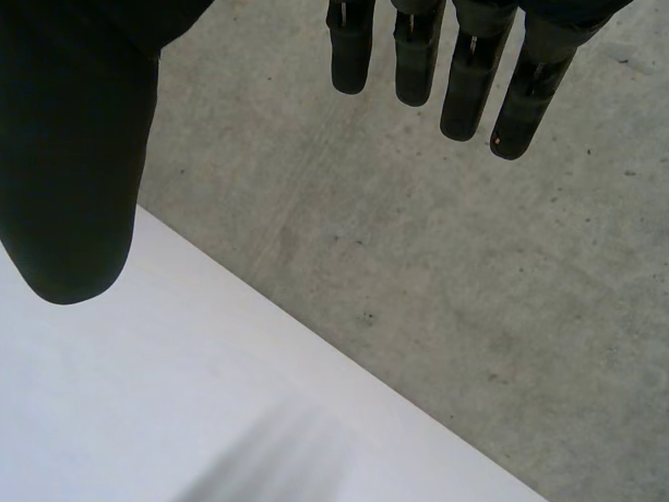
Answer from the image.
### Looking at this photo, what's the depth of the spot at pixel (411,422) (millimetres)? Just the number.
613

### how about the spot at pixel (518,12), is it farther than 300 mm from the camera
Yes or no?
yes

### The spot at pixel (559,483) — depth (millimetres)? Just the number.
622

